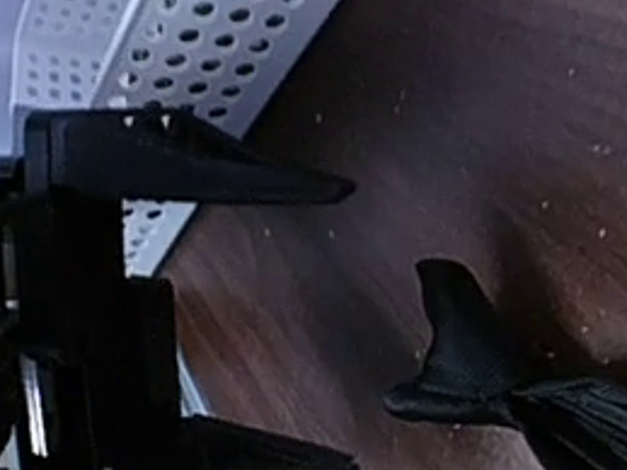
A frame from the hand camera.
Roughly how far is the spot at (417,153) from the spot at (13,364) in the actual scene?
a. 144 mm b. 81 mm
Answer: a
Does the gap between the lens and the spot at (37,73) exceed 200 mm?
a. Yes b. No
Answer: a
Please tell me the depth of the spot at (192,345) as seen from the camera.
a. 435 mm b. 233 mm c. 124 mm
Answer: a
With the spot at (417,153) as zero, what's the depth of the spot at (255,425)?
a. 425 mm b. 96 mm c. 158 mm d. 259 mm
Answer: b
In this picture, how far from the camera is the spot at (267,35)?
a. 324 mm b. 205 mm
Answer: a
